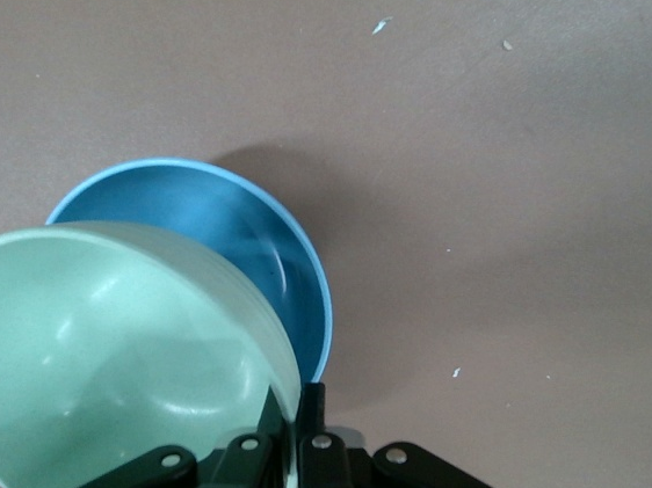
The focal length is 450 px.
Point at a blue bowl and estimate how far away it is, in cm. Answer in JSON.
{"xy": [243, 254], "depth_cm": 22.2}
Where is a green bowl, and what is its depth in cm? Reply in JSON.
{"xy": [115, 359], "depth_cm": 17.4}
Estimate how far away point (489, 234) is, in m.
0.23
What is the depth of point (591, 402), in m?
0.24
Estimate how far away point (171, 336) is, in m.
0.17
